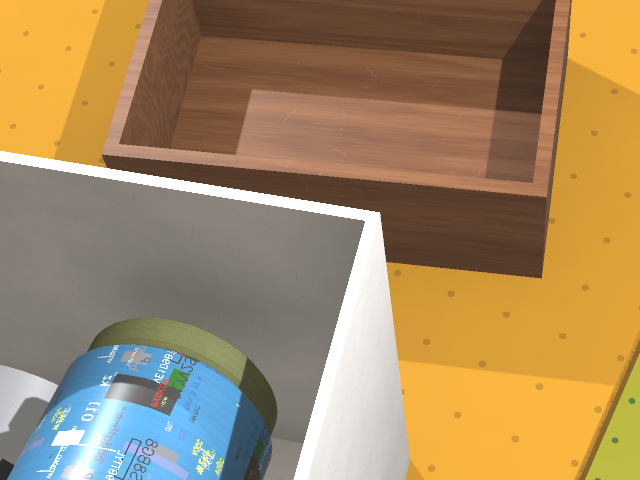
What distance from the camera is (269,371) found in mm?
627

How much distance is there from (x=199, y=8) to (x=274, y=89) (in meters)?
0.062

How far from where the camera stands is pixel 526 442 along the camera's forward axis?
68.2cm

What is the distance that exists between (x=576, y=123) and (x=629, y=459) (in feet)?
2.356

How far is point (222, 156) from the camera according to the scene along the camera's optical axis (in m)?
0.692

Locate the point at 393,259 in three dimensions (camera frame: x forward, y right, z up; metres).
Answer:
(0.737, 0.038, -0.010)

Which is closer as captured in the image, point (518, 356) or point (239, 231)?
point (239, 231)

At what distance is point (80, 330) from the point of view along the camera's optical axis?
0.640 metres

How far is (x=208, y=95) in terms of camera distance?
805 mm

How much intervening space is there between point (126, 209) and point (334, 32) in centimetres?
30.1

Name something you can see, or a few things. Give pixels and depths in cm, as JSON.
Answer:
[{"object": "jar", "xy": [154, 410], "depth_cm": 51.9}]

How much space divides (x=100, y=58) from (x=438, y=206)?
249 mm

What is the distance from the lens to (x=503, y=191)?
666 mm

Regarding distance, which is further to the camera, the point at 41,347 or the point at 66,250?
the point at 41,347

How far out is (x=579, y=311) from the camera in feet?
2.346

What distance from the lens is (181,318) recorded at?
60.2 centimetres

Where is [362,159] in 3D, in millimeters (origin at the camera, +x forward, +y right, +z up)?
(772, 23, 43)

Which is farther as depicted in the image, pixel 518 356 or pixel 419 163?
pixel 419 163
